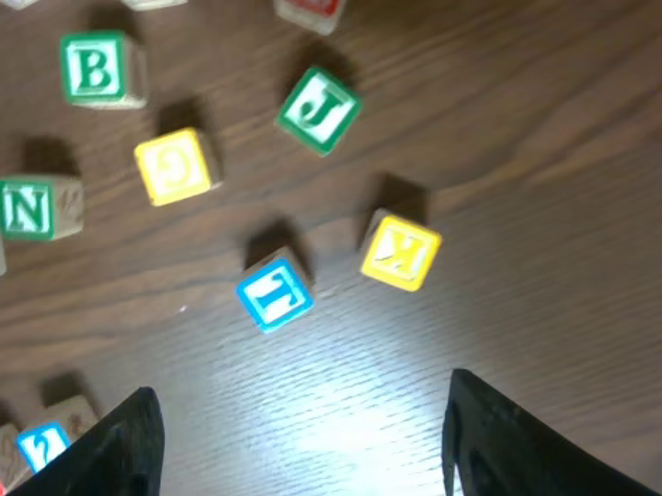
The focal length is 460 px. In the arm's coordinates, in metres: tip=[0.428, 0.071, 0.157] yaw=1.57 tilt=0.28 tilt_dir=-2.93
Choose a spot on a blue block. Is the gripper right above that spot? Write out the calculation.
Blue block: at (275, 296)
Going straight down, the gripper lands at: (310, 271)
Error right in the image: about -0.017 m
Error up in the image: about -0.009 m
Image right, in the arm's axes = (cos(yaw), sin(yaw)) = (cos(1.57), sin(1.57)) = (0.001, 1.000)
Image up, in the arm's axes = (-sin(yaw), cos(yaw)) = (-1.000, 0.001)
Move = error right * image right + error up * image up = -0.017 * (0.001, 1.000) + (-0.009) * (-1.000, 0.001) = (0.009, -0.017) m
New position = tip + move = (0.428, 0.071) + (0.009, -0.017) = (0.437, 0.054) m
Length of the move = sqrt(0.009^2 + (-0.017)^2) = 0.019 m
Lined up (within 0.02 m)? 0.019 < 0.02, so yes
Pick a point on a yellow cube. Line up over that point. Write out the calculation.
Yellow cube: at (400, 241)
Going straight down, the gripper lands at: (310, 271)
Error right in the image: about 0.044 m
Error up in the image: about 0.020 m
Image right, in the arm's axes = (cos(yaw), sin(yaw)) = (cos(1.57), sin(1.57)) = (0.001, 1.000)
Image up, in the arm's axes = (-sin(yaw), cos(yaw)) = (-1.000, 0.001)
Move = error right * image right + error up * image up = 0.044 * (0.001, 1.000) + 0.020 * (-1.000, 0.001) = (-0.020, 0.044) m
New position = tip + move = (0.428, 0.071) + (-0.020, 0.044) = (0.408, 0.115) m
Length of the move = sqrt((-0.020)^2 + 0.044^2) = 0.048 m
Lined up already (within 0.02 m)? 0.048 >= 0.02, so no
